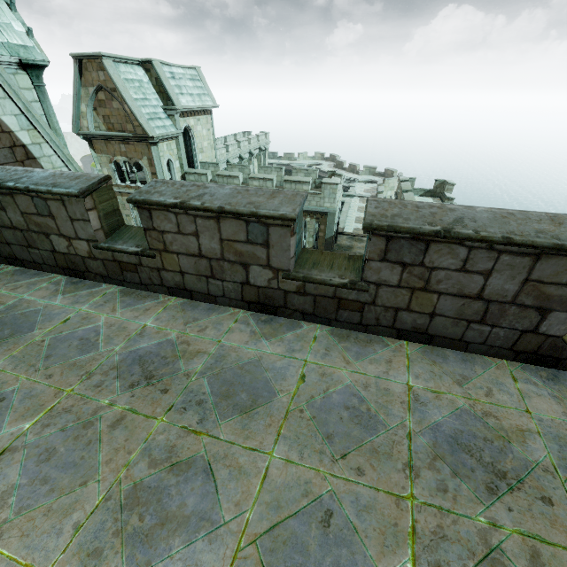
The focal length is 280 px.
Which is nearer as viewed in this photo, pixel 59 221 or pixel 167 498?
pixel 167 498

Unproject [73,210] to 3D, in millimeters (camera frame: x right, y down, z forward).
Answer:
(-3196, -1115, 4324)

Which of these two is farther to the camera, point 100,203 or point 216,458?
point 100,203

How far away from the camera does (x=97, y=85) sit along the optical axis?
735 inches

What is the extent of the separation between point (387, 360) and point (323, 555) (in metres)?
2.12

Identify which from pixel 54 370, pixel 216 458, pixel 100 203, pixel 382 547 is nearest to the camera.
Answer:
pixel 382 547

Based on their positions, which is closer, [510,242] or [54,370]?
[510,242]

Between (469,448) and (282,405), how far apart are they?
1.86m

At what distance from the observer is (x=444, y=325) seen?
11.9 feet

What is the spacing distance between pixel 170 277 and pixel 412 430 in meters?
3.86

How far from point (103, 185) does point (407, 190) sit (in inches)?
789

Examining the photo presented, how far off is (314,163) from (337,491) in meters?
62.0

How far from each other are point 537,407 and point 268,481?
9.81 feet

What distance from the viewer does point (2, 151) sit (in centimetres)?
672

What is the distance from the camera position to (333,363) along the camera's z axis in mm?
3578

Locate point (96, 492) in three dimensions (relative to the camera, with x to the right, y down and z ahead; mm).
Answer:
(-1587, 1767, 2400)

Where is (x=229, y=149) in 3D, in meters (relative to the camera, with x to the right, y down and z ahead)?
(-5.96, -14.68, 31.00)

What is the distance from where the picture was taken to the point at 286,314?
426cm

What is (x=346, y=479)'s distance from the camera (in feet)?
8.18

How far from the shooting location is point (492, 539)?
217 cm

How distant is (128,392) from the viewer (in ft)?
10.5

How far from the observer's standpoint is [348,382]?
335 centimetres

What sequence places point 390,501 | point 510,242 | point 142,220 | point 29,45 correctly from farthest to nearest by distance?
point 29,45
point 142,220
point 510,242
point 390,501
